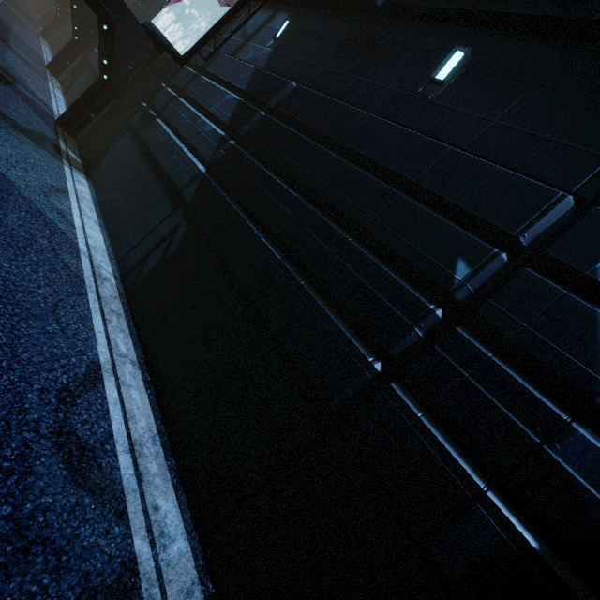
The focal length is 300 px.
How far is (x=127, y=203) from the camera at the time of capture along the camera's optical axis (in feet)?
26.9

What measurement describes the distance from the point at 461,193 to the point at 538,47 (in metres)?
2.96

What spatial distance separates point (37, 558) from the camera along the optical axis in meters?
2.41

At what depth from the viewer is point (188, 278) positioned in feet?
19.0

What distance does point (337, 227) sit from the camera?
4.54m

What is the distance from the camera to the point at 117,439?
3789 mm

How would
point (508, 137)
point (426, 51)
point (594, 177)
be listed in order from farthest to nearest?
point (426, 51)
point (508, 137)
point (594, 177)

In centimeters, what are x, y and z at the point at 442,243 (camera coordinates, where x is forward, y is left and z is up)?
(367, -174, 69)

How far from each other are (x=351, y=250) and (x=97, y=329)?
14.1 feet

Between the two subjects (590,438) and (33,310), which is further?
(33,310)

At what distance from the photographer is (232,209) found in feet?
18.9

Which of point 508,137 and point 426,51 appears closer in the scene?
point 508,137

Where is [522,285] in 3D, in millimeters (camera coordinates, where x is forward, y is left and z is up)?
(3113, -2311, 151)

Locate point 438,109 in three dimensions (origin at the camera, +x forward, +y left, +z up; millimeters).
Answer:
(4859, -2240, 3090)

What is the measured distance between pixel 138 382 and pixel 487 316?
16.5ft

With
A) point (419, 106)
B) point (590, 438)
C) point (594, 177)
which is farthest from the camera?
point (419, 106)

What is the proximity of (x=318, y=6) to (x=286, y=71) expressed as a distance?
240 centimetres

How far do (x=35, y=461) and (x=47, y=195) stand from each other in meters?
6.54

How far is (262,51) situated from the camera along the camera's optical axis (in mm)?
8500

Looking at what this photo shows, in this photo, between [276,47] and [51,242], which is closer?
[51,242]

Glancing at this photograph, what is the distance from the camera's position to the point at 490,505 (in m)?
2.54

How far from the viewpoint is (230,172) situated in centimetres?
630

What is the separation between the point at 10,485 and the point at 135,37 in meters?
14.7
